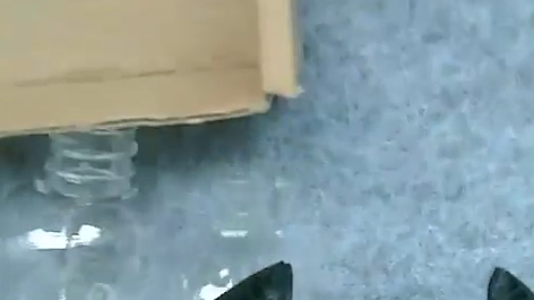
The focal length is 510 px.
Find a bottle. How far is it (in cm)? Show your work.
Location: (69, 239)
Endpoints: (3, 283), (121, 281)
Span in the image = √((121 - 3)² + (283 - 281)²) = 118 px
True span ≈ 3.8 cm
Depth = focal length × true span / span in the image = 510 × 3.8 / 118 = 16.4 cm
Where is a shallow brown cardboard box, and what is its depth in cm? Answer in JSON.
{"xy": [102, 18], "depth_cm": 13.1}
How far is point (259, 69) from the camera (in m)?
0.133
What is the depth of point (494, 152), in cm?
14.1
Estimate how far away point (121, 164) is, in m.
0.146
